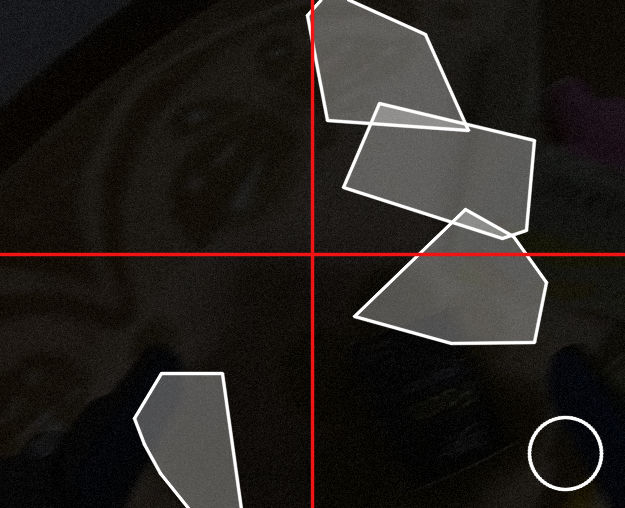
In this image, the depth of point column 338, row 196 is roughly 8.9 inches.
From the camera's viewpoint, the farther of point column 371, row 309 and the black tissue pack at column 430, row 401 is point column 371, row 309.
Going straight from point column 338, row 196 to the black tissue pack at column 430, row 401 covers 4.5 inches.
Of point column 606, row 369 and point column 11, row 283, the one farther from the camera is point column 11, row 283.
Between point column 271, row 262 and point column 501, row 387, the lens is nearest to point column 501, row 387.
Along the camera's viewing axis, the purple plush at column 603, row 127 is 7.2 inches out.
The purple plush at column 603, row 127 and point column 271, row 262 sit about 7.2 inches from each other.
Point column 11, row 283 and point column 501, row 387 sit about 10.8 inches from each other.
